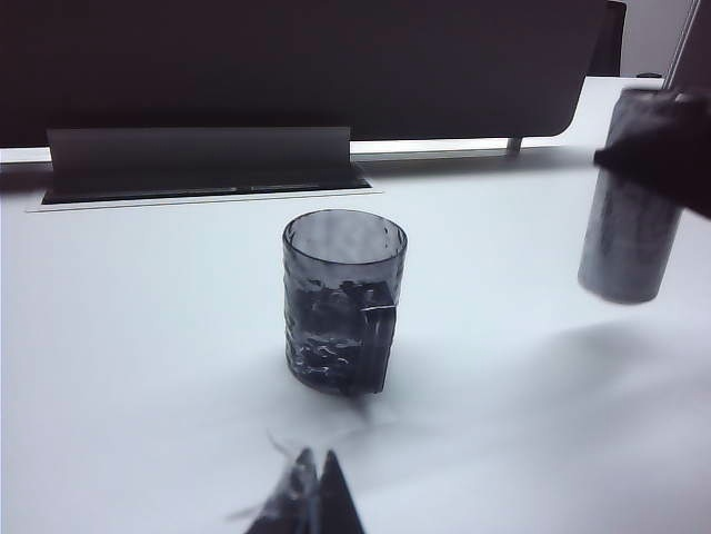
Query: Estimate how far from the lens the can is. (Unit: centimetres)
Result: 34.2 cm
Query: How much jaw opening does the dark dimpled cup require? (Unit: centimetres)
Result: 7.0 cm
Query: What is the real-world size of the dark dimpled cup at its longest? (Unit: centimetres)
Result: 12.2 cm
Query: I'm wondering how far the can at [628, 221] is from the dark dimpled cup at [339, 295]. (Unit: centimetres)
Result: 20.5 cm
